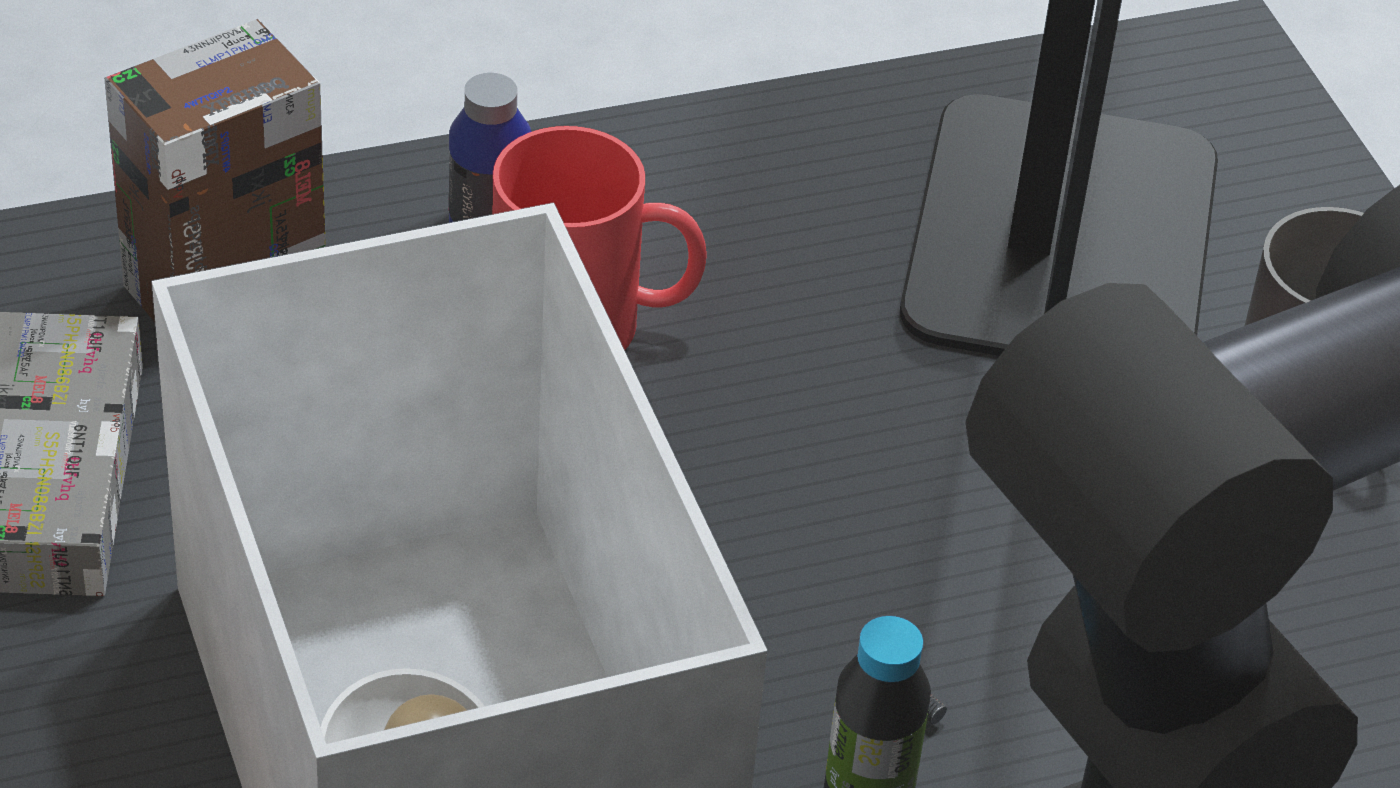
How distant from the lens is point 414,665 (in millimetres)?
1680

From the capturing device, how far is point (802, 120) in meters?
2.005

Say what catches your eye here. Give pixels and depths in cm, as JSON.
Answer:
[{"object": "monitor", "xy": [1016, 211], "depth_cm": 189.9}]

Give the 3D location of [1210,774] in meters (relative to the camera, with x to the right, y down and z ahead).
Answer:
(0.219, 0.163, 1.406)

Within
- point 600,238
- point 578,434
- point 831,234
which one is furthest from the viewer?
point 831,234

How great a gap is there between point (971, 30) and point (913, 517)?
6.002 ft

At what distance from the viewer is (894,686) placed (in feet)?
5.118

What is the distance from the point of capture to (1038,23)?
3554 millimetres

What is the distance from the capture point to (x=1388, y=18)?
3.595 metres

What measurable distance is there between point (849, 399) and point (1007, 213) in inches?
7.08

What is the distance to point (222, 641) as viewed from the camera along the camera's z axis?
1.579 metres

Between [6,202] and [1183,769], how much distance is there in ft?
6.834

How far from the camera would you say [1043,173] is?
1875 mm

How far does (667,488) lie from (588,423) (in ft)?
0.412

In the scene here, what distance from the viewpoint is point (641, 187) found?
70.39 inches

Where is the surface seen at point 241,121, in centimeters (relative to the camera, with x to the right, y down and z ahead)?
(-24.4, -14.5, 174.8)

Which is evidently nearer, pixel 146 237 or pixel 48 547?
pixel 48 547

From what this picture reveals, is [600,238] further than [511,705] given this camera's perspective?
Yes
